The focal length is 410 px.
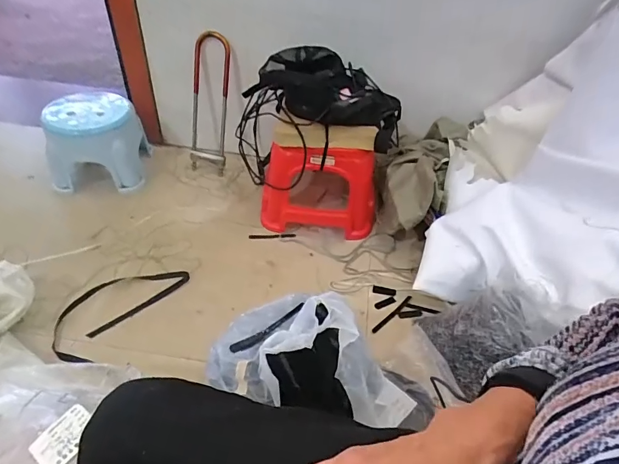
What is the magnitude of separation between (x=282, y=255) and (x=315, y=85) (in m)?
0.431

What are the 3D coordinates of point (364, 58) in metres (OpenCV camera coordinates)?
(0.161, -0.511, 1.220)

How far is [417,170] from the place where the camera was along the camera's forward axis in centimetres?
103.3

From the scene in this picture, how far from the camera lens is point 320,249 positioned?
3.681 feet

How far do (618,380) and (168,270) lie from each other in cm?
96.6

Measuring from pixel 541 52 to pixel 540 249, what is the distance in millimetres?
700

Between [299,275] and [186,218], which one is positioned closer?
[299,275]

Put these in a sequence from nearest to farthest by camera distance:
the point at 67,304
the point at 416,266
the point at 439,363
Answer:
the point at 439,363, the point at 67,304, the point at 416,266

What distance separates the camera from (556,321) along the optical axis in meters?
0.741

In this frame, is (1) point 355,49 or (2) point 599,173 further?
(1) point 355,49

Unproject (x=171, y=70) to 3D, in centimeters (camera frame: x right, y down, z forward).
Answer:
(-41.6, -48.7, 125.0)

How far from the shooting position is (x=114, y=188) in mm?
1222

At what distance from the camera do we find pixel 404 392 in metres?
0.791

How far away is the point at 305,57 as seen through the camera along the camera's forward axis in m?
1.003

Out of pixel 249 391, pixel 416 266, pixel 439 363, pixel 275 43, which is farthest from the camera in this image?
pixel 275 43

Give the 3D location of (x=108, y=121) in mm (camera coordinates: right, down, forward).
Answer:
(-545, -300, 1123)

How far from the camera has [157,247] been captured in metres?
1.064

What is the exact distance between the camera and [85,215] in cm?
110.9

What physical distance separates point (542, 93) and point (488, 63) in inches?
7.55

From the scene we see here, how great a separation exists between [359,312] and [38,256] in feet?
2.640

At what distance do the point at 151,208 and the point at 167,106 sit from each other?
14.79 inches

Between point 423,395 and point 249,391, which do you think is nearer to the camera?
point 249,391

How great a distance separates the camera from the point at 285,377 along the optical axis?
640 millimetres
